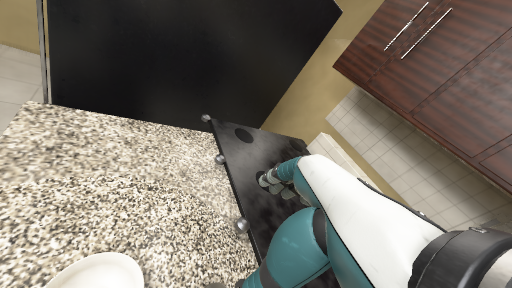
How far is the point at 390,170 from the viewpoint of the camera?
1.73m

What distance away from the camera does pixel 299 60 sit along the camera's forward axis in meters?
1.81

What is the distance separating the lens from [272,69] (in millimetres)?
1765

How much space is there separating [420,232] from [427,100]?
1.56 m

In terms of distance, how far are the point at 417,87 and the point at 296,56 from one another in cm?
100.6

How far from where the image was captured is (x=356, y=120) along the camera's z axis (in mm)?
2026

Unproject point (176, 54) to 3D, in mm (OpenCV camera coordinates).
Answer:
(-599, -674, 1354)

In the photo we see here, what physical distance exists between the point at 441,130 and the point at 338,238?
4.904ft

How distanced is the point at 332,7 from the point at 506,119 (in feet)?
4.51

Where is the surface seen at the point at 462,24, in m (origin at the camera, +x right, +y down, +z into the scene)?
(1.238, -0.716, 1.077)

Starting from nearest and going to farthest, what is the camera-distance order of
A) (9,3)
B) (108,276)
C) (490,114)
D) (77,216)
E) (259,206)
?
(108,276) < (77,216) < (259,206) < (490,114) < (9,3)

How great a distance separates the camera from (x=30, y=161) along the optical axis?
1.363 feet

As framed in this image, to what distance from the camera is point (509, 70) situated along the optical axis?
3.039 feet

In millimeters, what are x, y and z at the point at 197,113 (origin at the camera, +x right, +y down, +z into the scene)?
(-585, -305, 1798)

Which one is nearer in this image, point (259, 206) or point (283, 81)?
point (259, 206)

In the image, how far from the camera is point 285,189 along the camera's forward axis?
220 mm

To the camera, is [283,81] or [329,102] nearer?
[283,81]

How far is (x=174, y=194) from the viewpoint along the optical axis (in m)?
0.55

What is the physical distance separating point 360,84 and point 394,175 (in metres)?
0.93

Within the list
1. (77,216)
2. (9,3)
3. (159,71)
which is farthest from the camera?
(9,3)

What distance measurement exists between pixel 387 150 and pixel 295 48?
1335 mm

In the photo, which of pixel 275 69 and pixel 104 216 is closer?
pixel 104 216

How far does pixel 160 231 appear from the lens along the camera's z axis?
1.493 feet
